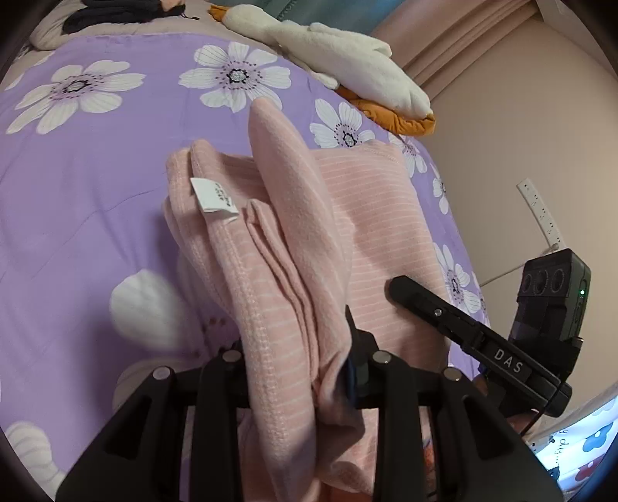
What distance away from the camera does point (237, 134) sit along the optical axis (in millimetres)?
312

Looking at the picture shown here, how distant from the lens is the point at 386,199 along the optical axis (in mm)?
163

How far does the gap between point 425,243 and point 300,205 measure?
0.368 feet

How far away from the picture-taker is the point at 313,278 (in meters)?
0.09

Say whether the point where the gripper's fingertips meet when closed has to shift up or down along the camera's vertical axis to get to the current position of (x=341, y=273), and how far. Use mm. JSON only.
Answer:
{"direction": "up", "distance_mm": 27}

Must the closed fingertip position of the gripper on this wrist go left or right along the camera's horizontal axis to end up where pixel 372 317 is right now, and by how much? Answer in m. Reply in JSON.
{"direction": "right", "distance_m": 0.042}

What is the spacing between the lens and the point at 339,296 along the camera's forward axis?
0.279ft

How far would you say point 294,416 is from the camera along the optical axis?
0.211ft

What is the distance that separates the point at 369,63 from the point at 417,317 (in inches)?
25.35

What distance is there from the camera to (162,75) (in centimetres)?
27.5

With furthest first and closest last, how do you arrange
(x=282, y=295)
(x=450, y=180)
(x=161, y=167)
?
(x=450, y=180)
(x=161, y=167)
(x=282, y=295)

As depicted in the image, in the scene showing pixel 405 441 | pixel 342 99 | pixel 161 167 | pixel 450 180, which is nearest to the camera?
pixel 405 441

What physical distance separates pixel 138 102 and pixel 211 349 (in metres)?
0.35

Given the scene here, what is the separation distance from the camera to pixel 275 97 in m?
0.40

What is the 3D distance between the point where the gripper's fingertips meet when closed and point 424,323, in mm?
82

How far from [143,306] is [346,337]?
0.484 feet

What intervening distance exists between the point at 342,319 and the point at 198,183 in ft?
0.26

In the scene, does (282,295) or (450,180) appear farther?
(450,180)

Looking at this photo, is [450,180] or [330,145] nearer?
[330,145]

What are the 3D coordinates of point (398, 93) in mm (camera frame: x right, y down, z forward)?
(258, -464, 544)

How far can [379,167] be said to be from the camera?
175mm

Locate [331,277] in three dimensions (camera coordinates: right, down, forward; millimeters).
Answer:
(8, 9, 85)

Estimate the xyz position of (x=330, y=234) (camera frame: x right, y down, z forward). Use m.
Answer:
(0.007, -0.007, 0.087)

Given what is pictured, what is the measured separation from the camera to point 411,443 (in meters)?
0.04

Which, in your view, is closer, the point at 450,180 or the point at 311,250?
the point at 311,250

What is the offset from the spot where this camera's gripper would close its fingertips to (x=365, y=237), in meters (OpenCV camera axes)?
(0.039, -0.045, 0.033)

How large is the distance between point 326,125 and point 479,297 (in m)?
0.65
